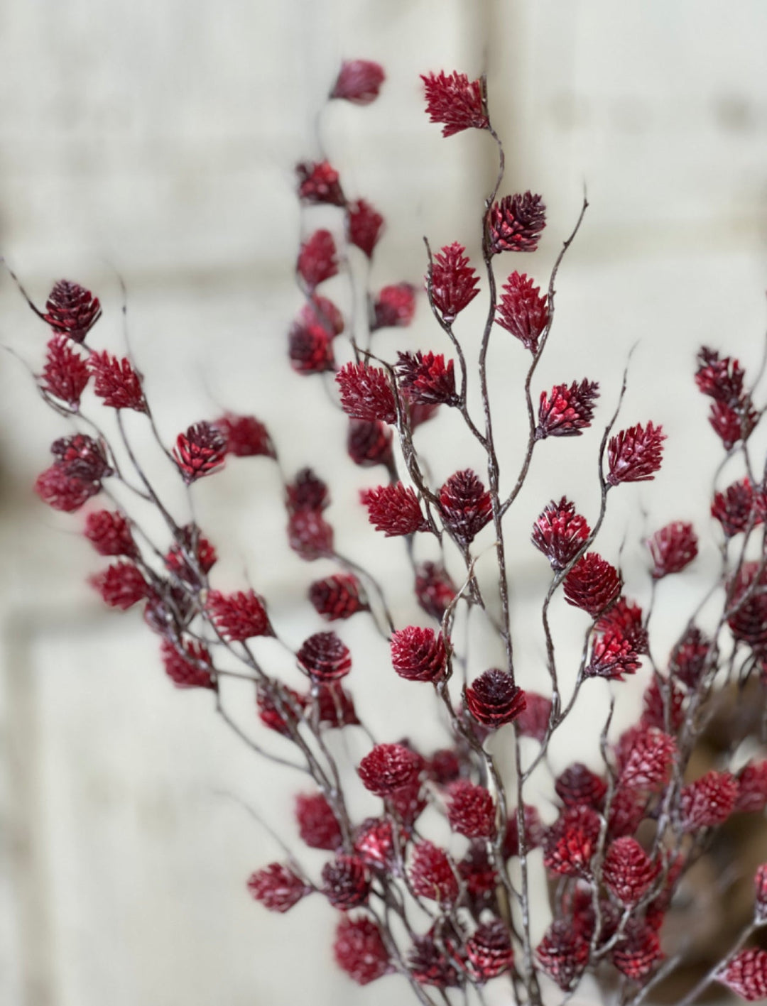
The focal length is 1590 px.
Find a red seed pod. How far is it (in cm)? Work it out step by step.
Position in the image: (523, 310)
Edges: (513, 272), (533, 354)
Apparent size = √((533 − 513)² + (354 − 272)²) = 84 px
Physical size ≈ 2.5 cm
Depth = focal length × physical size ÷ apparent size = 1590 × 2.5 ÷ 84 = 47.3 cm
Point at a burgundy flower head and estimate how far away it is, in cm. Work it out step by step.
Position in the image: (452, 282)
Edges: (450, 324), (453, 241)
Apparent size = √((453 − 450)² + (324 − 241)²) = 83 px
Physical size ≈ 2.5 cm
Depth = focal length × physical size ÷ apparent size = 1590 × 2.5 ÷ 83 = 47.9 cm
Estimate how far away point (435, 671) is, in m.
0.47
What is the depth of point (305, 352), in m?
0.57
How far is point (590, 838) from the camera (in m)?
0.56
